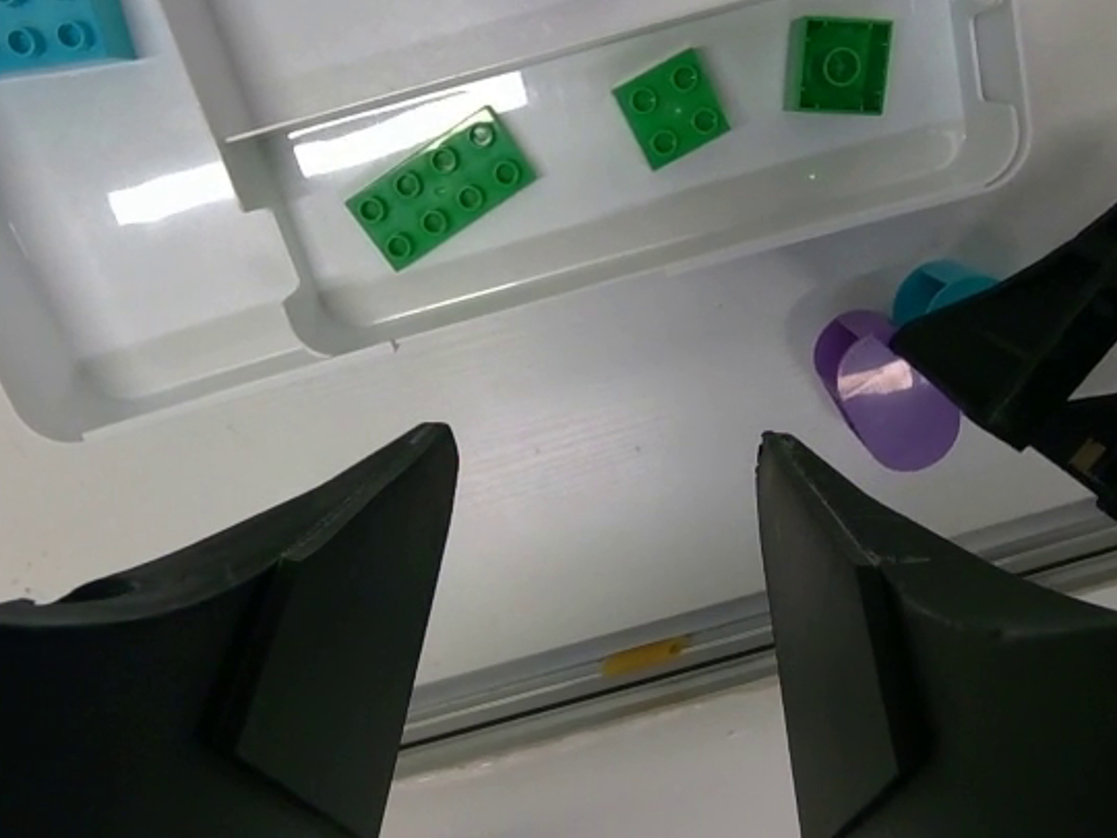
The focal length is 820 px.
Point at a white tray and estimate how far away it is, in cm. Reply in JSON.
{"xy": [168, 255], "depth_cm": 30.7}
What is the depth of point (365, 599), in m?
0.102
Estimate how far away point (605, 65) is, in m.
0.296
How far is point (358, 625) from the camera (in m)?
0.100
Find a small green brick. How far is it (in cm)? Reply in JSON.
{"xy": [472, 170], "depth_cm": 29.5}
